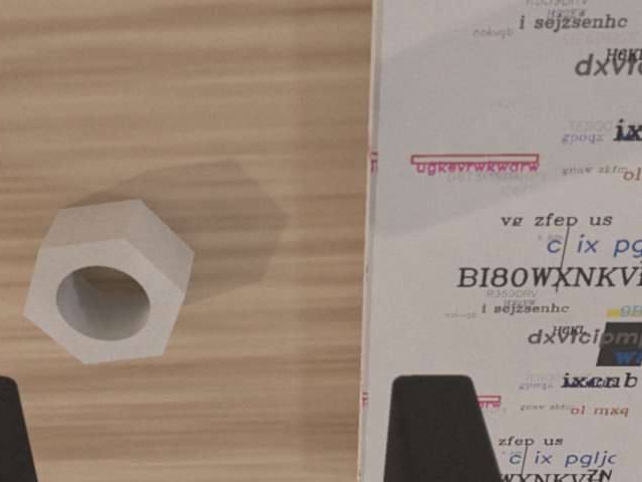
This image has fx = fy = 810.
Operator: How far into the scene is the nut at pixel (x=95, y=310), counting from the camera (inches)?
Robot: 6.0 inches.
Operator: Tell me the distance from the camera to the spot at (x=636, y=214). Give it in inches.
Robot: 5.4 inches.
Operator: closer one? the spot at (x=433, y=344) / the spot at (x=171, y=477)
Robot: The spot at (x=433, y=344).
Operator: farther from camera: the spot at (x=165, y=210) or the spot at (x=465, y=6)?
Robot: The spot at (x=165, y=210).
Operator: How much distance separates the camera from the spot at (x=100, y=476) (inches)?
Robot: 7.3 inches.
